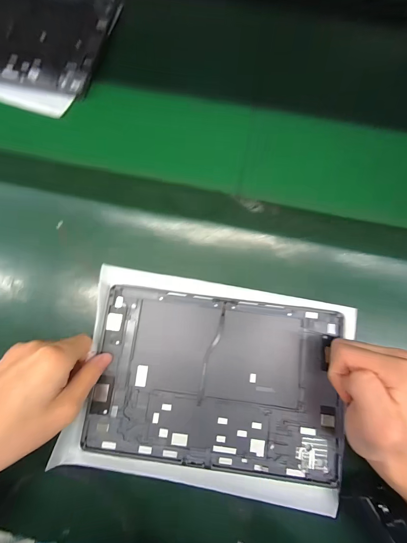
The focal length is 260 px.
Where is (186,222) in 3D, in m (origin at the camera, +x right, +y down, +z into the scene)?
(-0.020, -0.057, 0.308)

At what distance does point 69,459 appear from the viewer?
0.853 feet

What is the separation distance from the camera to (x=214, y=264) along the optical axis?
30.9cm

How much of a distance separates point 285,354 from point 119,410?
0.598ft

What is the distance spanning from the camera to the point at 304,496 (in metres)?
0.27

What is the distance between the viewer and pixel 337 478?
0.830 feet

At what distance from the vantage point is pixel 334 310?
11.21 inches

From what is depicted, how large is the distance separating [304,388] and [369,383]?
88mm

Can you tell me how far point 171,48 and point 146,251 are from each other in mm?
374

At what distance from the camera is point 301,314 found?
0.950 ft

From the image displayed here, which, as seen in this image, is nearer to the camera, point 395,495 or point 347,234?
point 395,495

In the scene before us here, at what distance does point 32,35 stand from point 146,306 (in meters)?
0.42

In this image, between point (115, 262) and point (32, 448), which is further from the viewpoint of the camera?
point (115, 262)

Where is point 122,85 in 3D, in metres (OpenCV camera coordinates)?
(-0.131, -0.300, 0.426)

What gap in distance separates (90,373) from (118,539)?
0.512ft

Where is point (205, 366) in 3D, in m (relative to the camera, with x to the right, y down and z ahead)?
(0.002, 0.100, 0.280)

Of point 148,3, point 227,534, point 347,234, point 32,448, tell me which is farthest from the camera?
point 148,3

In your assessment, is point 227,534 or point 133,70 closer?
point 227,534

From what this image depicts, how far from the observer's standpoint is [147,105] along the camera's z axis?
0.46 metres

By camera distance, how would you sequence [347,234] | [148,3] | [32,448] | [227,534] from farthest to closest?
[148,3] > [347,234] > [227,534] > [32,448]

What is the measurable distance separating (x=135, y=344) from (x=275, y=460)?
183 mm

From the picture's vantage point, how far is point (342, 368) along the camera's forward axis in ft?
0.74

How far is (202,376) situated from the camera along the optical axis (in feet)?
0.91
